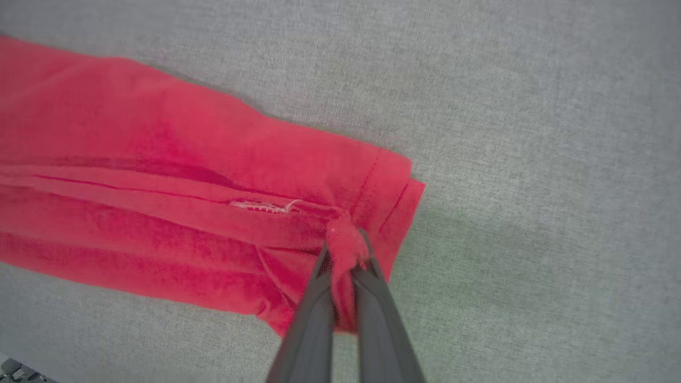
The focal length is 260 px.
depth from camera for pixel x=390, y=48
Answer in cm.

about 14.6 centimetres

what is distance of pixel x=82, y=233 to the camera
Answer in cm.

about 14.0 centimetres

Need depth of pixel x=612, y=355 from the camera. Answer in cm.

about 12.7 centimetres

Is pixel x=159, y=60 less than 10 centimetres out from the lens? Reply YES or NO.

NO

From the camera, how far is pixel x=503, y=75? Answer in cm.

about 14.1 centimetres

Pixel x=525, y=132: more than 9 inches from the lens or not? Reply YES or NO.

NO

